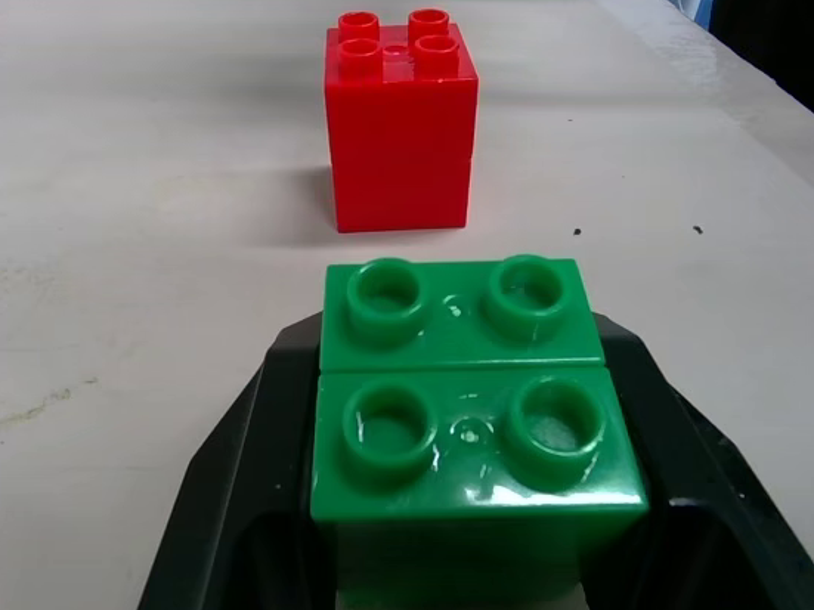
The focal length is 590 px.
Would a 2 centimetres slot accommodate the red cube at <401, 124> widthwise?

No.

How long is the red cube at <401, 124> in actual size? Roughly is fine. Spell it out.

Five centimetres.

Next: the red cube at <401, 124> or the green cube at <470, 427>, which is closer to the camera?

The green cube.

